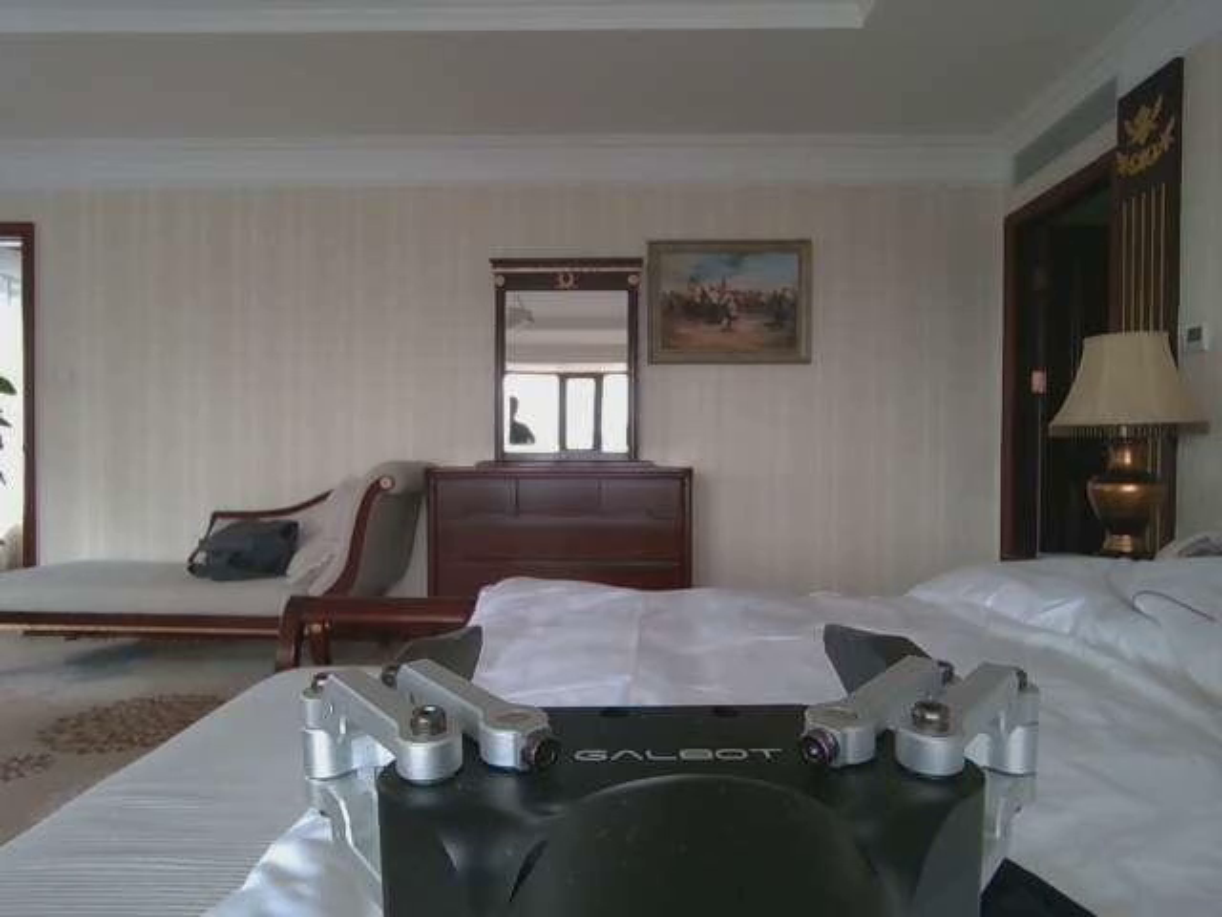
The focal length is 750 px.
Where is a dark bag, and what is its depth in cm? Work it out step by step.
Pixel: (252, 549)
Endpoints: (195, 550), (294, 550)
Apparent size = 294 - 195 = 99 px
Real size ~ 43.7 cm
Depth = focal length * real size / apparent size = 750 * 43.7 / 99 = 331.1 cm
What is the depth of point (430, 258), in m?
3.719
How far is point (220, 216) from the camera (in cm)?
372.6
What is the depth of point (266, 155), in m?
3.718
